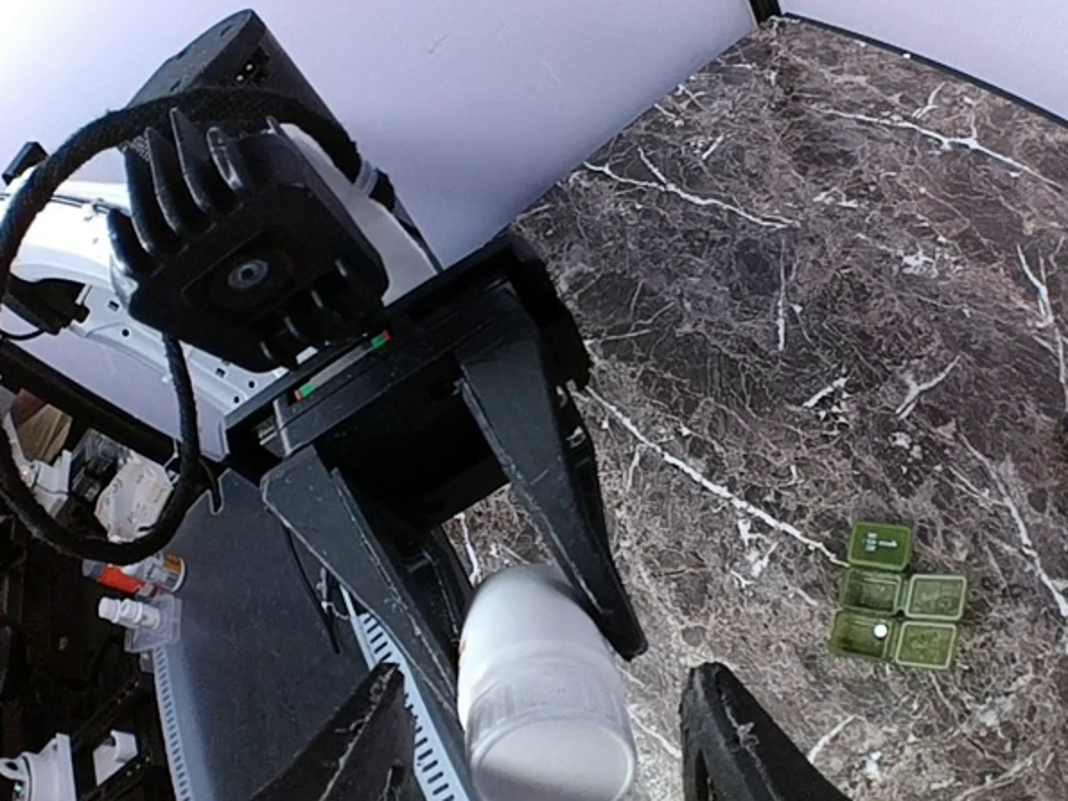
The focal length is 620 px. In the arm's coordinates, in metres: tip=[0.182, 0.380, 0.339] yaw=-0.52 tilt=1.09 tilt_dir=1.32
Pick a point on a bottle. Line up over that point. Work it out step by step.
Bottle: pixel (542, 713)
Spot straight below the gripper: (550, 694)
Gap right in the picture ≈ 0.001 m
Gap up in the picture ≈ -0.003 m
Picture right, in the arm's axes = (cos(yaw), sin(yaw)) = (cos(-0.52), sin(-0.52)) = (0.868, -0.497)
Picture up, in the arm's axes = (-sin(yaw), cos(yaw)) = (0.497, 0.868)
Move = gap right * picture right + gap up * picture up = 0.001 * (0.868, -0.497) + (-0.003) * (0.497, 0.868) = (-0.001, -0.003) m
Goal = tip + move = (0.182, 0.380) + (-0.001, -0.003) = (0.181, 0.377) m
Length of the move = sqrt((-0.001)^2 + (-0.003)^2) = 0.003 m
Lined up already (within 0.02 m)? 0.003 < 0.02, so yes
